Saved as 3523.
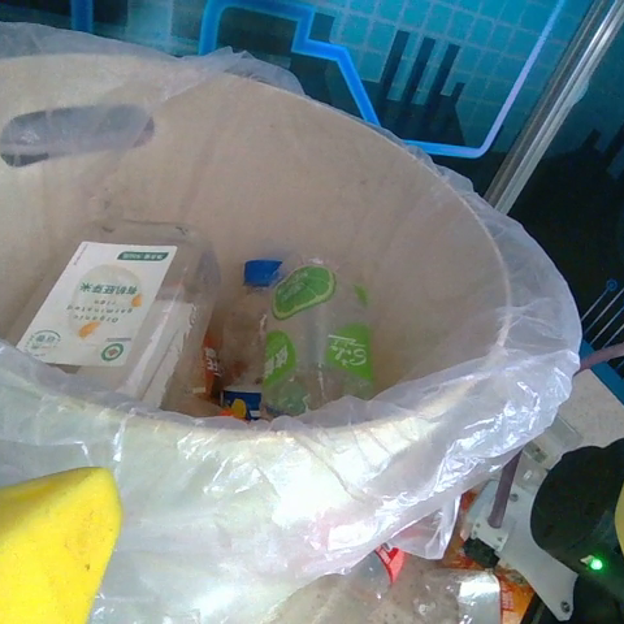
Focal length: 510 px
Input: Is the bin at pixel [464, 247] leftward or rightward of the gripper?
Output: Right
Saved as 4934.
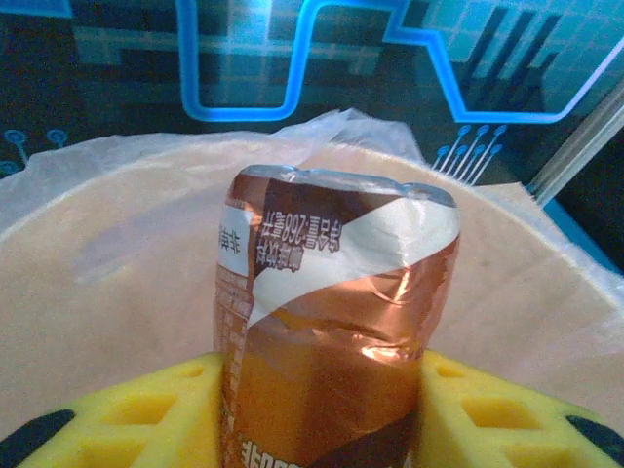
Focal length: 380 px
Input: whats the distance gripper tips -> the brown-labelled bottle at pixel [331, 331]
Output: 2.6 centimetres
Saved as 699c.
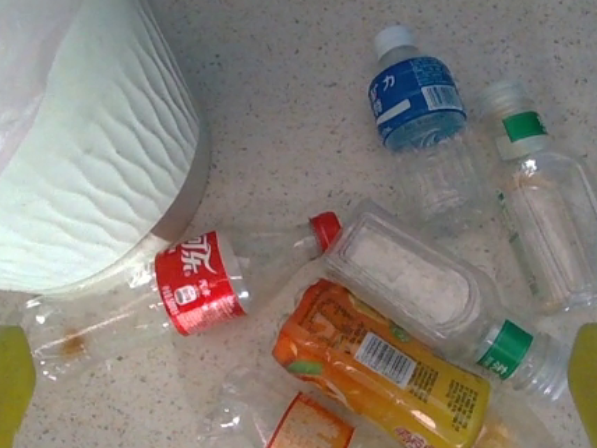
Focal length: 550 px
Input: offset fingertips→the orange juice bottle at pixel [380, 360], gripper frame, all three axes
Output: Right by 5.0 centimetres / down by 18.2 centimetres / forward by 16.5 centimetres
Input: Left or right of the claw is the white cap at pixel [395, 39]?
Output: Right
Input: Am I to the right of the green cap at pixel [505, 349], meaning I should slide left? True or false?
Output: False
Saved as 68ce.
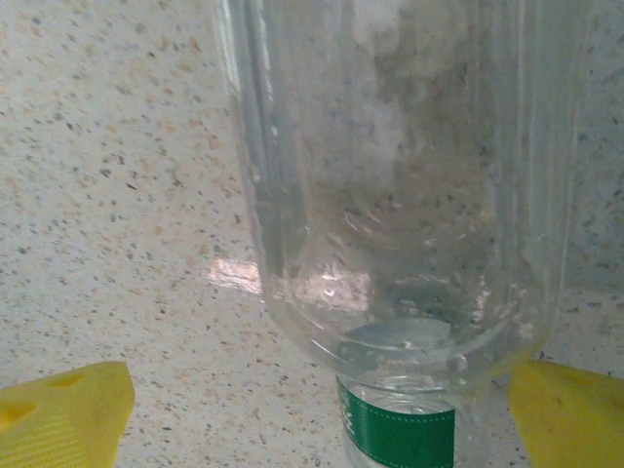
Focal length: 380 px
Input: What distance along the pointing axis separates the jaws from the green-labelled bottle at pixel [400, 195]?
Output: 4.1 centimetres
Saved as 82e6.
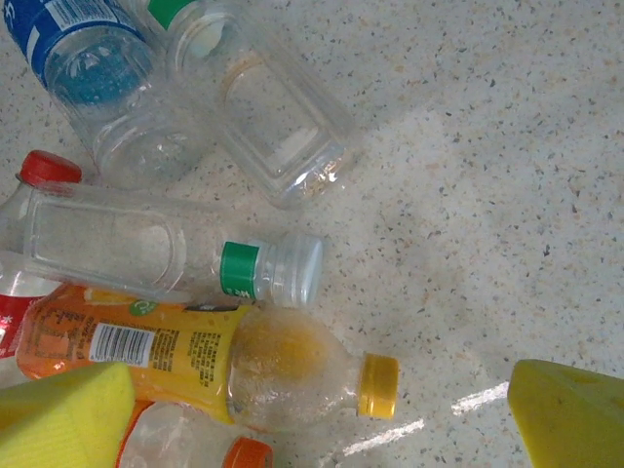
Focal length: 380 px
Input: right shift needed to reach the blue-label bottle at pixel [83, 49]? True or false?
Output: False
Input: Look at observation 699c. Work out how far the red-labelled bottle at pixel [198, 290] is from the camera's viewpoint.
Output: 35.2 centimetres
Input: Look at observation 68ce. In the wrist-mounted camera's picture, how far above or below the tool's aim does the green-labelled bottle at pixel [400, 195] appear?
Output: Up by 3.3 centimetres
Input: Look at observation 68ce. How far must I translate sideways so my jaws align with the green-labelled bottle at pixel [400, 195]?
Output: Right by 2.5 centimetres
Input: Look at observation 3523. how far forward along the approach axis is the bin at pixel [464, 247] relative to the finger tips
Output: 19.2 centimetres
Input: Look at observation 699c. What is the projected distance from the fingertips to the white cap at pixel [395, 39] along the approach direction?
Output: 33.8 centimetres
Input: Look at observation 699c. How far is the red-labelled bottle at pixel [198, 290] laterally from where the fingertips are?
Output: Left by 6.2 centimetres
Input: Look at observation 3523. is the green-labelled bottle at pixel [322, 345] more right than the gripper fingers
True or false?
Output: False
